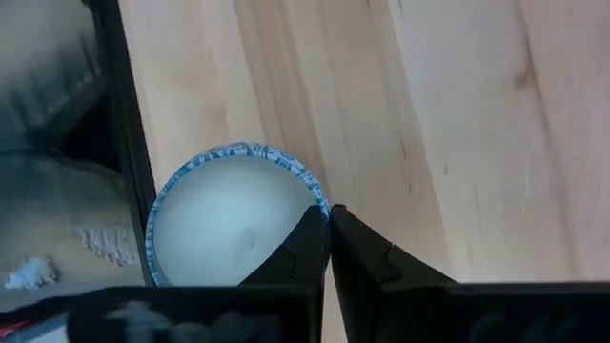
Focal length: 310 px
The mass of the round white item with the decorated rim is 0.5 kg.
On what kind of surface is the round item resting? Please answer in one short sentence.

It is resting on a light-coloured wooden surface.

I need to know if the surface at <301, 140> is closer than 0.068 metres to the camera.

No

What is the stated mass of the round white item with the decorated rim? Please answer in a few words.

0.5 kg

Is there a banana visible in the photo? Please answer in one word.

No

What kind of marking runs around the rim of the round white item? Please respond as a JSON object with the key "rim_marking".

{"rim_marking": "blue and white pattern"}

The blue-patterned cup at <233, 224> is how far from the camera, in meters?

0.111 metres, roughly.

